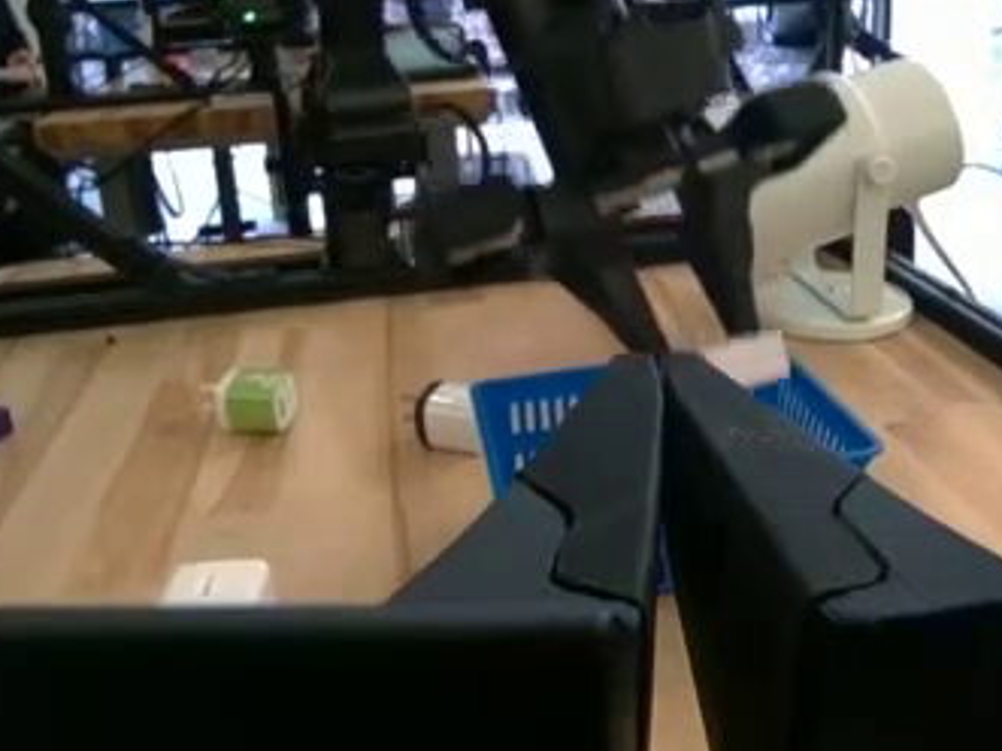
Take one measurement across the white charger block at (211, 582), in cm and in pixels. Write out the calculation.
Actual size ≈ 3.9 cm
Edge pixels: (171, 582), (270, 582)
Apparent size = 270 − 171 = 99 px
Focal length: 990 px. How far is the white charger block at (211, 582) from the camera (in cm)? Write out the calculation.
Distance from the camera = focal length × actual size / apparent size = 990 × 3.9 / 99 = 39.0 cm
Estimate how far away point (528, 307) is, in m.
0.708
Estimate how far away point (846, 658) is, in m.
0.053
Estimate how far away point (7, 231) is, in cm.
167.5
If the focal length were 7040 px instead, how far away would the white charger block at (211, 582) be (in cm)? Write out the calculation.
Distance from the camera = focal length × actual size / apparent size = 7040 × 3.9 / 99 = 277.3 cm
